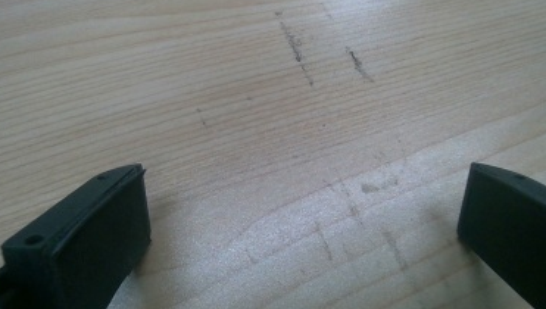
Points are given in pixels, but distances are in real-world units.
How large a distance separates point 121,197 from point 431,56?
4.85 inches

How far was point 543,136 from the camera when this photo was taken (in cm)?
11.2

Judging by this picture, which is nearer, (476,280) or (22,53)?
(476,280)

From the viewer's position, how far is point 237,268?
0.302 ft

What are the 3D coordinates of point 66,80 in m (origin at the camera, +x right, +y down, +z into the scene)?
(-0.080, -0.029, 0.122)

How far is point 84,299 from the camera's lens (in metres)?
0.059

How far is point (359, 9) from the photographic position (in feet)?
0.458

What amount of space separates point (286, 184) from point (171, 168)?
0.127 feet

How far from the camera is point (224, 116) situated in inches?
4.52

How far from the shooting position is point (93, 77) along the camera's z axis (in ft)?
0.402

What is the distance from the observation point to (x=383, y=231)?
9.7cm

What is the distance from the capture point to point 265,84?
0.121 meters

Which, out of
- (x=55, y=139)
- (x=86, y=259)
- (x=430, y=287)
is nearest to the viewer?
(x=86, y=259)

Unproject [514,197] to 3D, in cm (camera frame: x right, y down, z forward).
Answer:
(5.3, 1.0, 7.0)

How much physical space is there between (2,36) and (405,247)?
176mm

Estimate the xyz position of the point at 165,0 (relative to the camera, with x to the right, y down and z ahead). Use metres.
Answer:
(-0.048, -0.069, 0.142)

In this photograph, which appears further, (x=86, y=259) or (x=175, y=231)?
(x=175, y=231)

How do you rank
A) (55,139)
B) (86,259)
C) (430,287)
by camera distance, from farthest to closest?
(55,139)
(430,287)
(86,259)

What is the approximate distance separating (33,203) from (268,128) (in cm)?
8.0

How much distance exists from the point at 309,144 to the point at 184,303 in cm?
6.2

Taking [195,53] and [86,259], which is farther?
[195,53]

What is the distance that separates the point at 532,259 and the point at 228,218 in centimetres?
7.5

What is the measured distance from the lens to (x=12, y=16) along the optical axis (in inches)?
5.39
